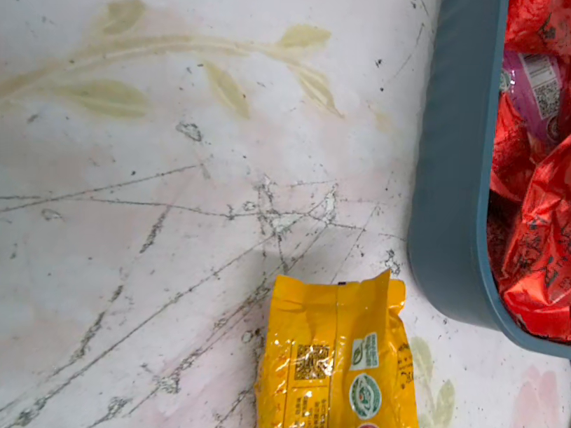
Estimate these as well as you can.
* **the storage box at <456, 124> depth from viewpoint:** 21.6 centimeters
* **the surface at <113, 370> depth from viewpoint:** 18.9 centimeters
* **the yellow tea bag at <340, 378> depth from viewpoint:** 18.8 centimeters
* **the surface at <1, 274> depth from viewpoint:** 18.0 centimeters
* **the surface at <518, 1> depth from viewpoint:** 20.7 centimeters
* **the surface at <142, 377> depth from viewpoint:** 19.2 centimeters
